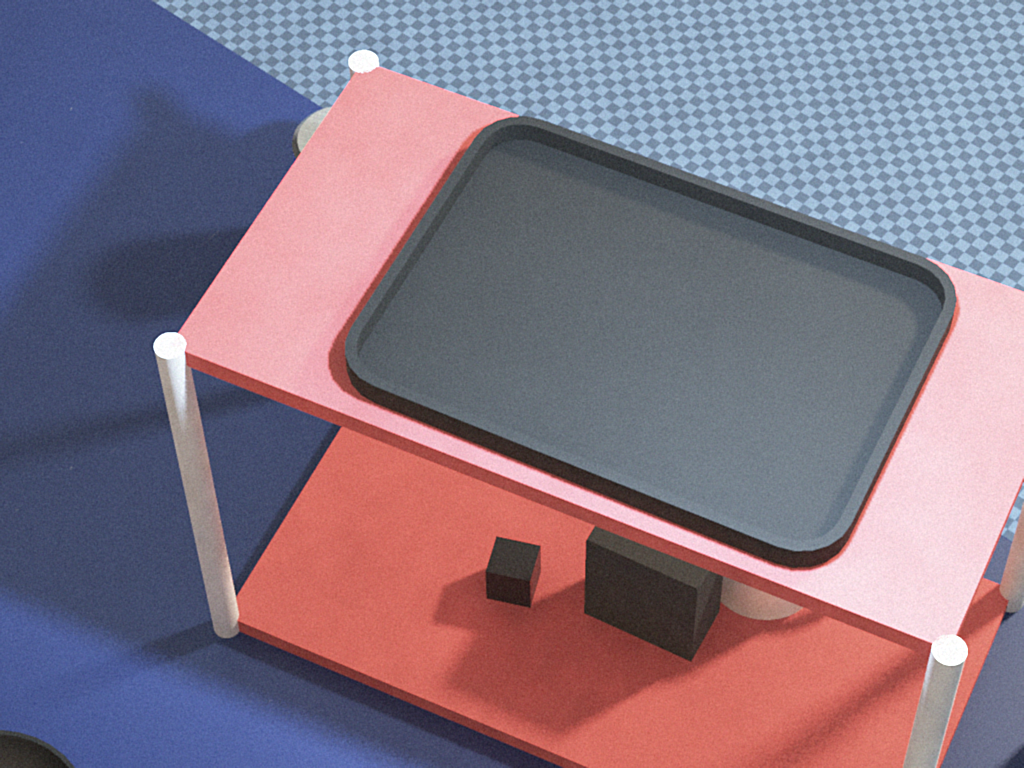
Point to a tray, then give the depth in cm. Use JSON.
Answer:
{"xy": [655, 338], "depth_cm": 139.1}

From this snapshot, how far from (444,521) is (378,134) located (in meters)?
0.305

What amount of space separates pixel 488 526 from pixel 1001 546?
33.7cm

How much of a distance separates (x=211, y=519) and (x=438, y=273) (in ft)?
0.744

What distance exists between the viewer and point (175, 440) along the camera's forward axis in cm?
146.1

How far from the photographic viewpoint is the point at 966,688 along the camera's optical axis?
159.7 cm

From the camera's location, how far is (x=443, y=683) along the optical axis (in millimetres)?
1604

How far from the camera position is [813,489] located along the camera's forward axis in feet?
4.374

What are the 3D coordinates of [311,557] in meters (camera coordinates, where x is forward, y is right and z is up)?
(1.658, -0.130, -0.113)

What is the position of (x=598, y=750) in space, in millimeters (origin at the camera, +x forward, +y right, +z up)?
(1575, 53, -226)

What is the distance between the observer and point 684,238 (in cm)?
143.1

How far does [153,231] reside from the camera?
1835 mm

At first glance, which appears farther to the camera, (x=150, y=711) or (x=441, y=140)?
(x=150, y=711)

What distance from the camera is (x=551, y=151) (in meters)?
1.469

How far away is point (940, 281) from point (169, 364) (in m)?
0.424

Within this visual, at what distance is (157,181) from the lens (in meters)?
1.862

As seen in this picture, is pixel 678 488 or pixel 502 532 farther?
pixel 502 532
